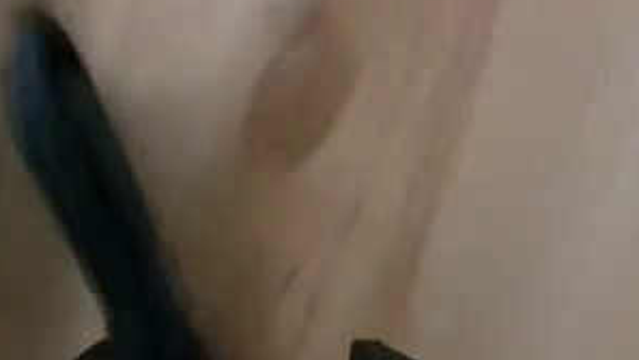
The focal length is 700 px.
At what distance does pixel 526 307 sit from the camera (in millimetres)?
143

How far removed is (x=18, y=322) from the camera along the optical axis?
121 mm

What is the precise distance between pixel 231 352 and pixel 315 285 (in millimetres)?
20

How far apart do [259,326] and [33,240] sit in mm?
46

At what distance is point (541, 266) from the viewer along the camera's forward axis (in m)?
0.144

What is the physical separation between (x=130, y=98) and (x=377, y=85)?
4.6 cm

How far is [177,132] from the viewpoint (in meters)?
0.129

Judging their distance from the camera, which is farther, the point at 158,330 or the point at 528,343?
the point at 528,343

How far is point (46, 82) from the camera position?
118 millimetres

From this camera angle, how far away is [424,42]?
140 millimetres

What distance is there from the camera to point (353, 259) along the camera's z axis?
136mm

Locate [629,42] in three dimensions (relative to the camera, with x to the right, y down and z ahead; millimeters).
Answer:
(58, -26, 149)

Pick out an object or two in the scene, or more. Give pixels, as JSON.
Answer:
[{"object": "black cable", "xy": [140, 315]}]

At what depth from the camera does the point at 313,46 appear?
0.445ft

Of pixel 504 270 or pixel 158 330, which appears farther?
pixel 504 270

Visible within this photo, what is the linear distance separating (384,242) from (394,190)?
10 millimetres

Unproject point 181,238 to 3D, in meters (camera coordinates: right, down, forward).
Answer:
(-0.026, 0.011, 0.128)
